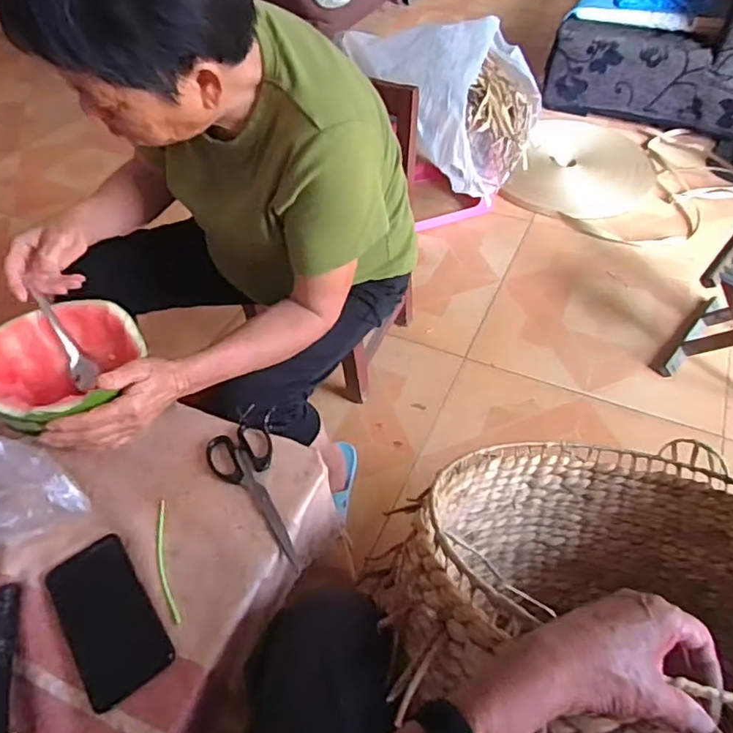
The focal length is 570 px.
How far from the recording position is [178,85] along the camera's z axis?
56.4 cm

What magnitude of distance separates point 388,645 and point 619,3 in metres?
2.191

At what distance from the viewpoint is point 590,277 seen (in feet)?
4.943

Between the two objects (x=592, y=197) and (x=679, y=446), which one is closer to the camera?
(x=679, y=446)

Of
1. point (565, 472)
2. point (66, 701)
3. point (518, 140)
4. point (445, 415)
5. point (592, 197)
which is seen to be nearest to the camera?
point (66, 701)

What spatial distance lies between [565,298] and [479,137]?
0.486 meters

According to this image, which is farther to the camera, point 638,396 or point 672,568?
point 638,396

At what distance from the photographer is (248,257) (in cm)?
87.2

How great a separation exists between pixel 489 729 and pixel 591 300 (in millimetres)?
1315

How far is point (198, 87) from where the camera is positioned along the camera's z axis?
0.579m

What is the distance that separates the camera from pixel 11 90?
2377mm

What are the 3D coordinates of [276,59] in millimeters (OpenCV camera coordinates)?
(-101, -354, 651)

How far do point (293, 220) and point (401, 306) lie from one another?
675mm

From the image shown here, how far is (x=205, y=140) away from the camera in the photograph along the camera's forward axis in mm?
747

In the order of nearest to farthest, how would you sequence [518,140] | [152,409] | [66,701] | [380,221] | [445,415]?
[66,701] → [152,409] → [380,221] → [445,415] → [518,140]

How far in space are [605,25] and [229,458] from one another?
1.985 m

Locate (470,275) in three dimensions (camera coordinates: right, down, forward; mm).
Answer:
(295, -256, 1552)

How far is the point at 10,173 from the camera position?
198.2cm

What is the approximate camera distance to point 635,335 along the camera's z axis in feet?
4.521

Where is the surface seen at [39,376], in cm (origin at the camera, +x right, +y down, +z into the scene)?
(-39.7, 1.0, 75.7)

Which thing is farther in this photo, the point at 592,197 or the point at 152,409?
the point at 592,197

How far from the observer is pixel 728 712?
0.385 metres

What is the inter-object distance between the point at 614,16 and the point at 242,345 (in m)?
1.885
